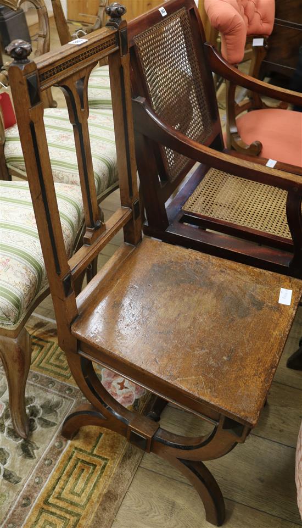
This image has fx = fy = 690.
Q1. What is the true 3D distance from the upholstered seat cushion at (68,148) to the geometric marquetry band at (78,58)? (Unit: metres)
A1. ~0.90m

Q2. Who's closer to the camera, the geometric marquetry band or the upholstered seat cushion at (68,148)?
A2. The geometric marquetry band

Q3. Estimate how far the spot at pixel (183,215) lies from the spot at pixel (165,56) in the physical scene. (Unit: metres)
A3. ~0.52m

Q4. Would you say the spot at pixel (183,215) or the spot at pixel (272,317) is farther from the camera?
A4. The spot at pixel (183,215)

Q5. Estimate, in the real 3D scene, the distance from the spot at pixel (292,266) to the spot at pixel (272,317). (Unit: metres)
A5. ~0.33m

